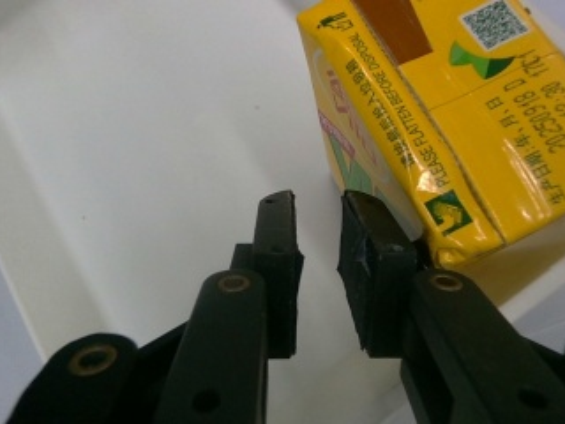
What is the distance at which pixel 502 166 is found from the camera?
0.268ft

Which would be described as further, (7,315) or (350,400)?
(7,315)

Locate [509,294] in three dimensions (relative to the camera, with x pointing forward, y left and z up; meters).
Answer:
(0.089, -0.054, -0.020)

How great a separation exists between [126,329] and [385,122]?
0.160m

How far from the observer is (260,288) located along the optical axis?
70mm

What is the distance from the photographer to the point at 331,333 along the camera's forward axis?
0.167 meters

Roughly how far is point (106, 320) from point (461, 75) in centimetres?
18.4

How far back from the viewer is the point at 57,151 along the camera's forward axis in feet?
0.718

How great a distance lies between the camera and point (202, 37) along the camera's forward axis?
0.711ft

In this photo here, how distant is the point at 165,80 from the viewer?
0.215 meters

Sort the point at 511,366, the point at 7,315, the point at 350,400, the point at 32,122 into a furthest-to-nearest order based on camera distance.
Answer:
the point at 32,122 → the point at 7,315 → the point at 350,400 → the point at 511,366

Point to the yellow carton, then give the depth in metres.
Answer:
(461, 113), 0.085 metres

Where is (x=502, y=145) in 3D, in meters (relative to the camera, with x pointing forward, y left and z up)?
(0.083, -0.048, 0.015)

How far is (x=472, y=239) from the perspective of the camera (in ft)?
0.262

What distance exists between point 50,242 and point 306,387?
146 millimetres

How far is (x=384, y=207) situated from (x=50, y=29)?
25.2 centimetres

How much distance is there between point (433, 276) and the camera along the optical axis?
7.2cm

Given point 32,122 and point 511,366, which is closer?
point 511,366
